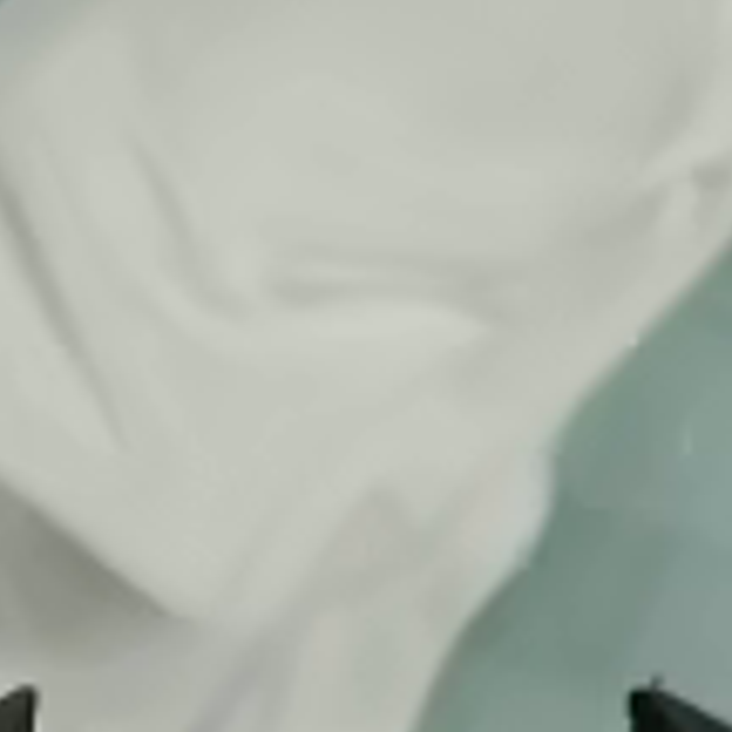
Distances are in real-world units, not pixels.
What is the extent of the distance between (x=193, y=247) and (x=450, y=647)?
9.9 cm

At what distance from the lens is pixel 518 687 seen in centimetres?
32.3

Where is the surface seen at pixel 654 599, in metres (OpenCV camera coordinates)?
(0.058, 0.047, 0.311)

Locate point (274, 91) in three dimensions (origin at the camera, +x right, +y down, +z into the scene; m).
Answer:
(-0.017, -0.051, 0.288)

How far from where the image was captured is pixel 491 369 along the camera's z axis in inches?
11.74

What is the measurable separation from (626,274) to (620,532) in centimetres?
5.3

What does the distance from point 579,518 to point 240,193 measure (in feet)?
0.302

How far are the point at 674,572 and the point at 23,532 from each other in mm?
133

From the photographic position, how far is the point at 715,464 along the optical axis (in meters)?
0.300

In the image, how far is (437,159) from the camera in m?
0.286

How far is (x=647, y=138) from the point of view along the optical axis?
280mm

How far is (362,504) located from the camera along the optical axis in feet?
1.025

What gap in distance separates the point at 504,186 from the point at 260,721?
0.130m

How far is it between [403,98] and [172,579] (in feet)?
0.371

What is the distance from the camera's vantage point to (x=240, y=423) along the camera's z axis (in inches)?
12.22

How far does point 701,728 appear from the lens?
179mm

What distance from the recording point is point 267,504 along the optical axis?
316 millimetres

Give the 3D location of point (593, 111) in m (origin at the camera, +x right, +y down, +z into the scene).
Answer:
(0.040, -0.045, 0.279)
